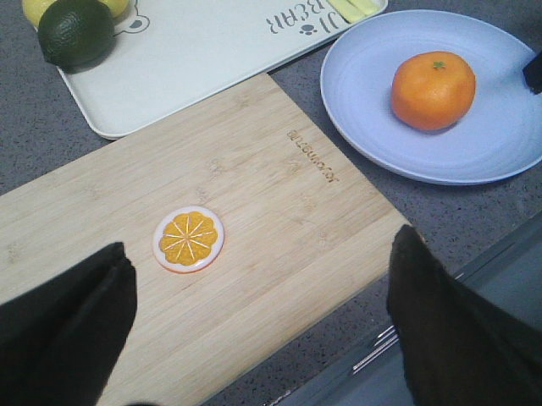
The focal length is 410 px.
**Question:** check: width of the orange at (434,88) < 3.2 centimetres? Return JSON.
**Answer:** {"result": false}

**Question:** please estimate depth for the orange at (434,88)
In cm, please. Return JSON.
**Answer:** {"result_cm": 37.1}

